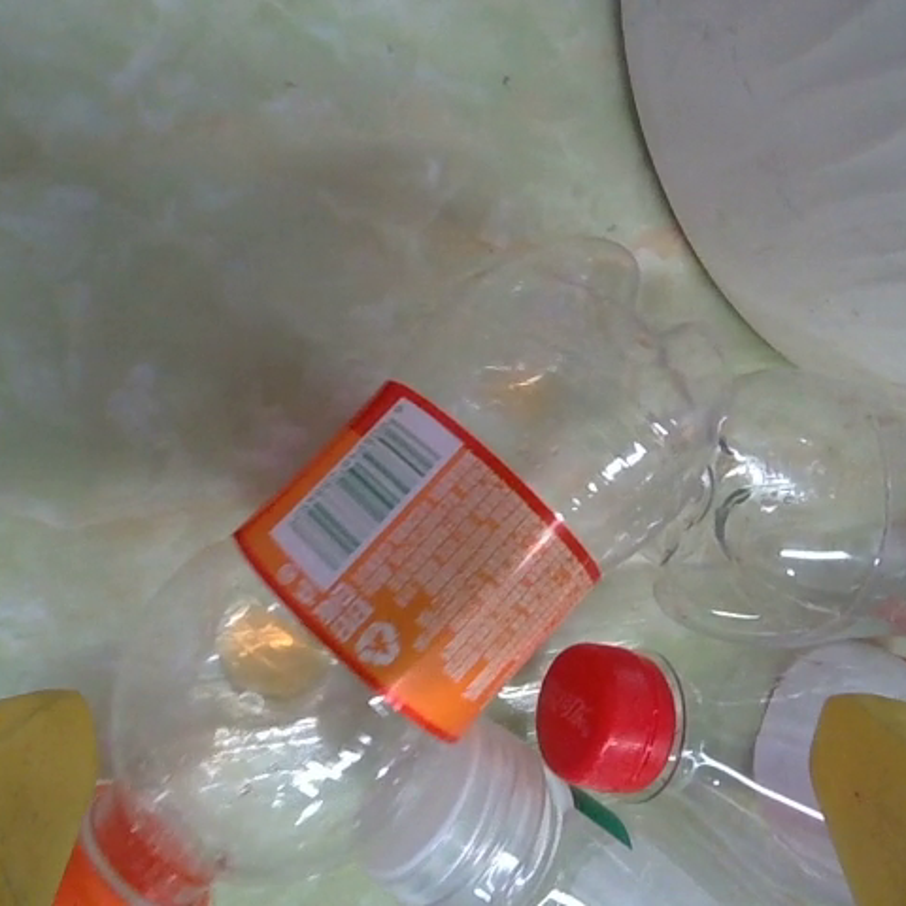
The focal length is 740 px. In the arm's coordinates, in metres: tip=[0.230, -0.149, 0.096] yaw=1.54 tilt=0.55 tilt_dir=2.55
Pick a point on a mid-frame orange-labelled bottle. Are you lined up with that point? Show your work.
Mid-frame orange-labelled bottle: at (416, 557)
Going straight down, the gripper lands at: (404, 630)
Gap right in the image ≈ 0.002 m
Gap up in the image ≈ 0.012 m
Image right, in the arm's axes = (cos(yaw), sin(yaw)) = (cos(1.54), sin(1.54)) = (0.031, 1.000)
Image up, in the arm's axes = (-sin(yaw), cos(yaw)) = (-1.000, 0.031)
Move = gap right × image right + gap up × image up = 0.002 × (0.031, 1.000) + 0.012 × (-1.000, 0.031) = (-0.012, 0.002) m
Target = tip + move = (0.230, -0.149) + (-0.012, 0.002) = (0.218, -0.147) m
Length of the move = √((-0.012)² + 0.002²) = 0.012 m
Lined up (within 0.02 m)? 0.012 < 0.02, so yes
